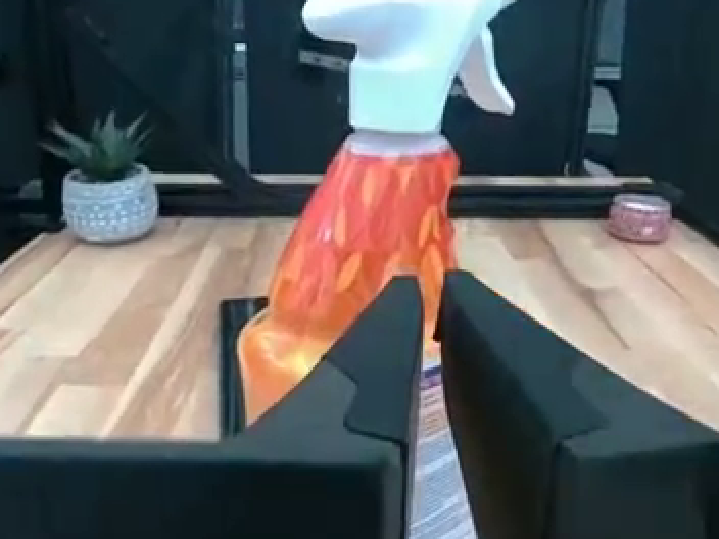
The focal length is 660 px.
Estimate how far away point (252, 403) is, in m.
0.217
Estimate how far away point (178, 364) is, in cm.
46.4
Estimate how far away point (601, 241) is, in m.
0.710
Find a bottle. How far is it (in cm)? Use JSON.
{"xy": [407, 5], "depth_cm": 20.5}
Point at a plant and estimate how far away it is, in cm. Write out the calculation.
Pixel: (103, 154)
Edges: (43, 147), (146, 147)
Apparent size = 146 - 43 = 103 px
Physical size: about 10.2 cm
Depth = focal length * physical size / apparent size = 660 * 10.2 / 103 = 65.4 cm
